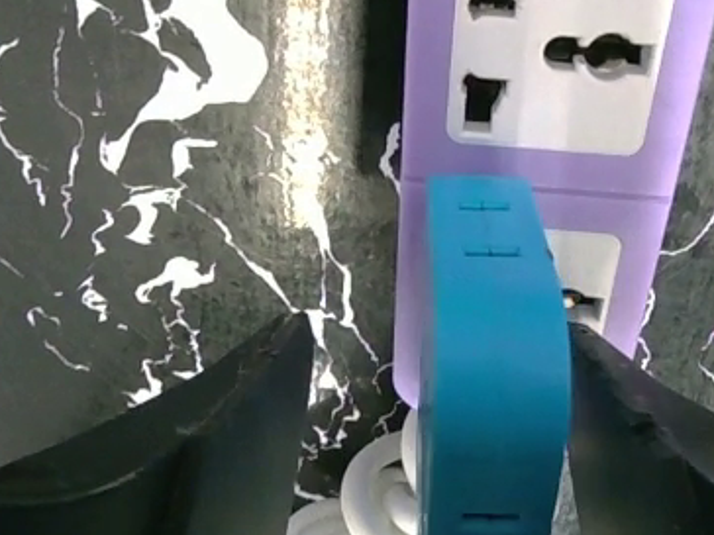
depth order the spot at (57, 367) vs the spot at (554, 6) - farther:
The spot at (57, 367)
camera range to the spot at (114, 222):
0.191 metres
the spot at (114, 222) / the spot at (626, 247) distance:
0.121 metres
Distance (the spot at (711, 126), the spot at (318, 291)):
0.100 metres
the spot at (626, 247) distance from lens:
0.130 metres
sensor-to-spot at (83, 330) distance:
0.212 metres
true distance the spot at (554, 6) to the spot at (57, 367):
0.170 metres
